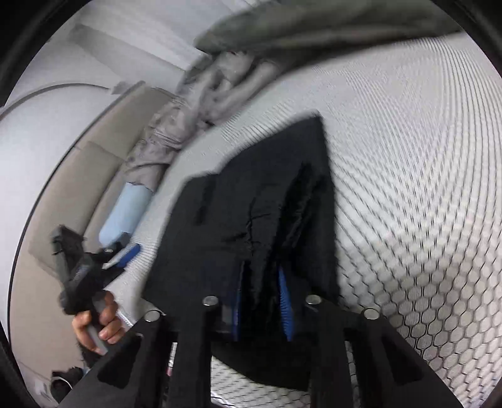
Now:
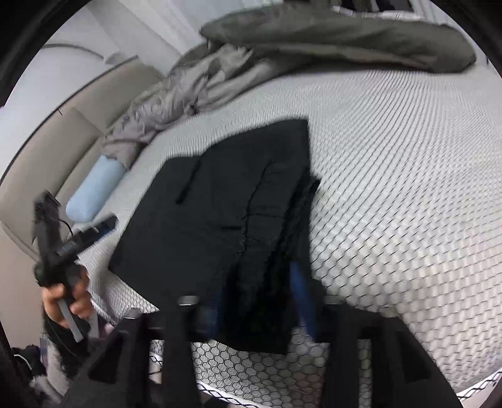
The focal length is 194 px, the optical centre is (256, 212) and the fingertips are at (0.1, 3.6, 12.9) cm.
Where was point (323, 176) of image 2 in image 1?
[346, 177]
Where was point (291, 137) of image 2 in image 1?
[306, 141]
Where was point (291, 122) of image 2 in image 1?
[303, 122]
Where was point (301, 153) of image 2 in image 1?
[318, 155]
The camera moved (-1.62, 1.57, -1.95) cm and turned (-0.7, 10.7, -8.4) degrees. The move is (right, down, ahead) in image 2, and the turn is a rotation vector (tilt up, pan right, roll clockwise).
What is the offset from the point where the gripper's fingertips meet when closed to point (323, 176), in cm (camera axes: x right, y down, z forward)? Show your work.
Match in image 1: (346, 177)
Lens distortion: too large to triangulate
Depth by eye ≈ 21.0 cm
Right of the camera ≈ 7.6 cm
Down from the camera ≈ -4.0 cm
Offset = (right, down, depth) - fingertips = (7.6, -4.0, 21.0) - (0.1, 3.6, 12.9) = (7.5, -7.6, 8.1) cm
Between the fingers? no
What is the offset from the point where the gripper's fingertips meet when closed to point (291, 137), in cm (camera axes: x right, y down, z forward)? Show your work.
Match in image 1: (306, 141)
Lens distortion: too large to triangulate
Depth by eye ≈ 25.0 cm
Right of the camera ≈ 4.8 cm
Down from the camera ≈ -10.2 cm
Offset = (right, down, depth) - fingertips = (4.8, -10.2, 25.0) - (0.1, 3.6, 12.9) = (4.7, -13.8, 12.1) cm
Between the fingers? no
